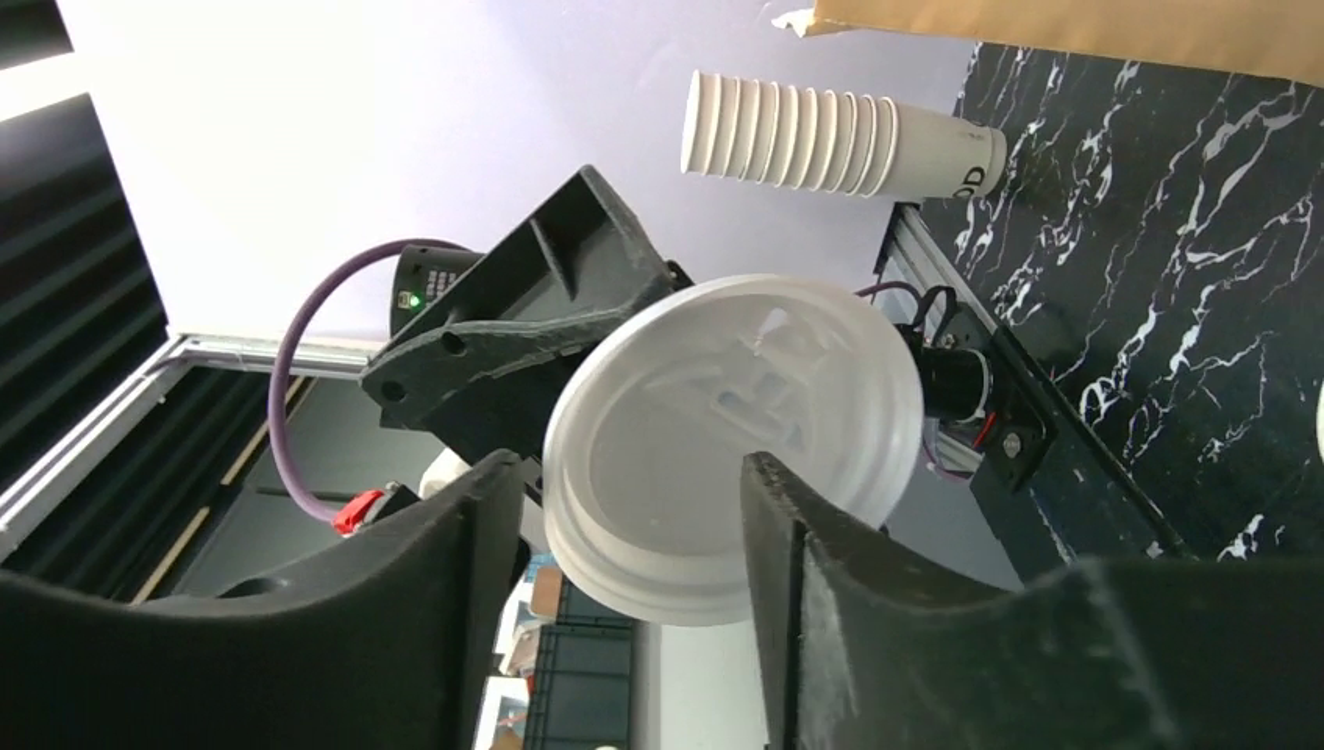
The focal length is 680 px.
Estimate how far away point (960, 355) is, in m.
0.587
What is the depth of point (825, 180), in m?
0.599
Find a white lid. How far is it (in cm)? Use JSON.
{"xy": [761, 366], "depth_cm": 16.5}
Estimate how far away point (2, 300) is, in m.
2.077
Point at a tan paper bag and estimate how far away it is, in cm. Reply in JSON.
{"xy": [1257, 38], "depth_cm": 23.6}
